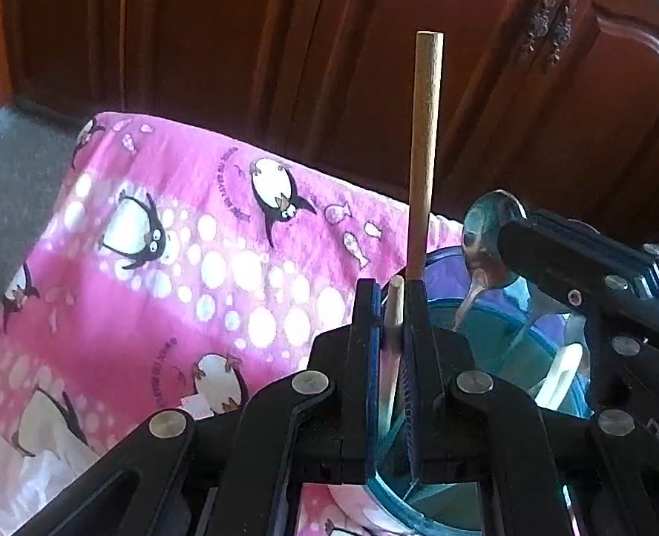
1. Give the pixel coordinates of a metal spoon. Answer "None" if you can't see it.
(485, 246)
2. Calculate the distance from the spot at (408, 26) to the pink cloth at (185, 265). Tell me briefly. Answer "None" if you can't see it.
roughly 623 millimetres
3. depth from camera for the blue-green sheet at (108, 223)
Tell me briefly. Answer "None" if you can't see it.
None
